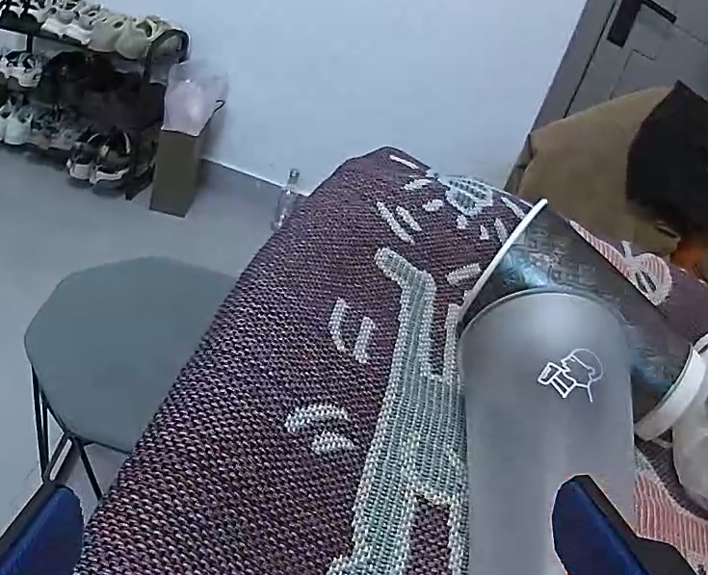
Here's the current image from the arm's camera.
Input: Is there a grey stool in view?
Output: yes
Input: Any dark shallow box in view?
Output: no
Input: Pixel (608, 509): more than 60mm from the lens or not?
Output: yes
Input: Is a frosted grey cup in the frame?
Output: yes
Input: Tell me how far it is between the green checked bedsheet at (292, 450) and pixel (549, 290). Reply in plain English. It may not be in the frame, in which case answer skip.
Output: skip
